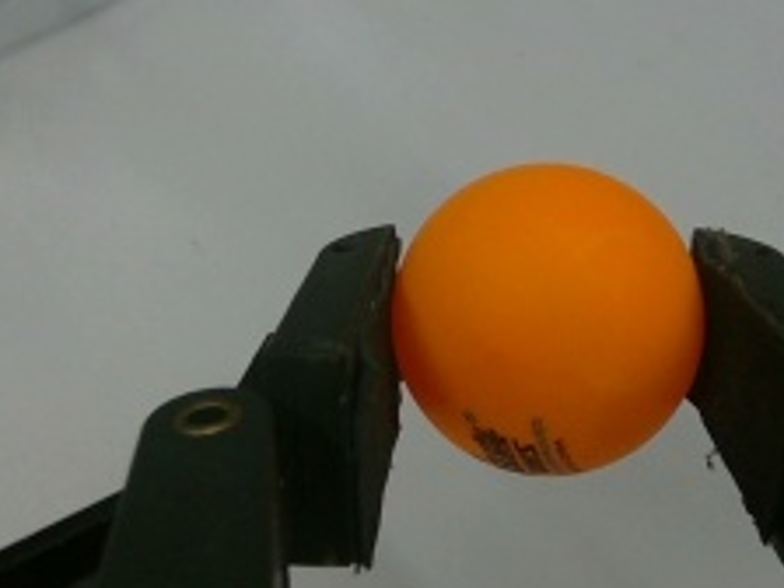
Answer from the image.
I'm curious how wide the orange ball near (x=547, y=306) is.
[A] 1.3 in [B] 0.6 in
A
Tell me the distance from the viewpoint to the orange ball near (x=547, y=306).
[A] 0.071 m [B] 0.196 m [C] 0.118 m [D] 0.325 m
A
